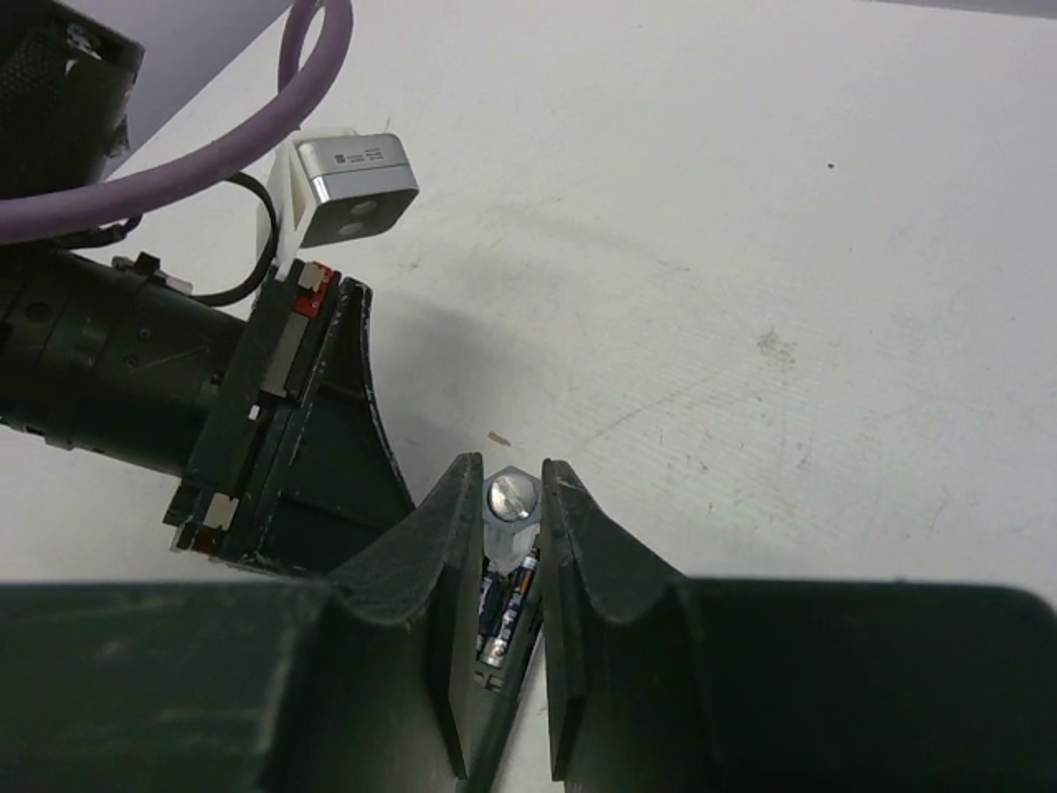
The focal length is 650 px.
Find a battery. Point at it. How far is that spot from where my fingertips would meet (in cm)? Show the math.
Where the fingertips would meet: at (512, 476), depth ≈ 14.9 cm
Battery: at (497, 645), depth ≈ 23.8 cm
Forward = object depth − fingertip depth = 23.8 − 14.9 = 8.9 cm
Right of the fingertips ≈ -0.7 cm
Down from the fingertips ≈ 7.3 cm
Straight-line distance = √(forward² + right² + down²) = √(8.9² + (-0.7)² + 7.3²) = 11.5 cm
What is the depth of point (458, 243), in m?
0.362
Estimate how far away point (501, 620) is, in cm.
24.2
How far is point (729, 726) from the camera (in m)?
0.030
